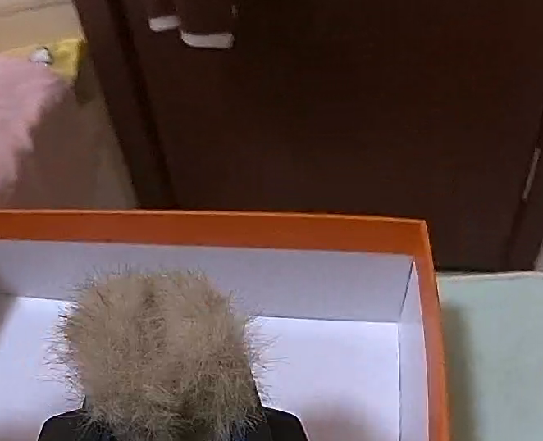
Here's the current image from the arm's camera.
Is the pale green cartoon-print table at (540,383) at less than 40 cm from the camera?

yes

Judging from the image, how far is the tan fluffy fur pom-pom at (162,366) from the pale green cartoon-print table at (540,383) (centimeters)?

approx. 20.2 cm

Give me the range from the camera to the tan fluffy fur pom-pom at (162,366). I need it in centimeters.

approx. 9.0 cm

What is the distance between the camera and the surface at (119,42) (centimeters)?

approx. 73.4 cm

Given the surface at (4,308) and the surface at (147,363), return the one closer to the camera.

the surface at (147,363)

